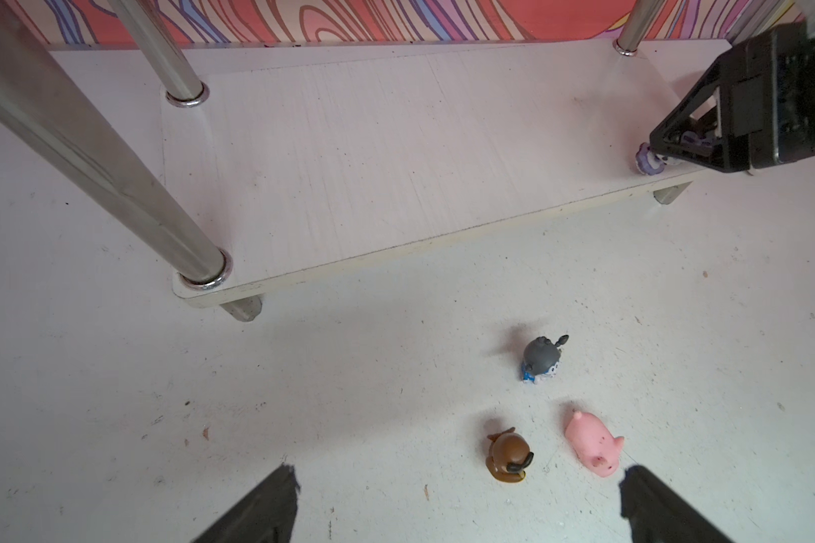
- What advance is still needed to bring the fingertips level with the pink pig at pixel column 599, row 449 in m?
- approx. 0.117 meters
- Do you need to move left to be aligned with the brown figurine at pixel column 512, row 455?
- no
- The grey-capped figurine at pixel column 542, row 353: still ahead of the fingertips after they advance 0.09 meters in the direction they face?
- yes
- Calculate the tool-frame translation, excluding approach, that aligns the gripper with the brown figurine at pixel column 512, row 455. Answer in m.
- right 0.037 meters, then down 0.107 meters
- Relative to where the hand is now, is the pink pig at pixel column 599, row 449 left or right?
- right
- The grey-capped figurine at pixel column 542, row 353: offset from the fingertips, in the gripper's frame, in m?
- right 0.065 meters, then down 0.068 meters, then forward 0.153 meters
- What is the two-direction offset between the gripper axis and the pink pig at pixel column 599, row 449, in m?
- right 0.107 meters, then down 0.125 meters
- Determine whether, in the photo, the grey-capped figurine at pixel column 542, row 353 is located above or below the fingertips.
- above
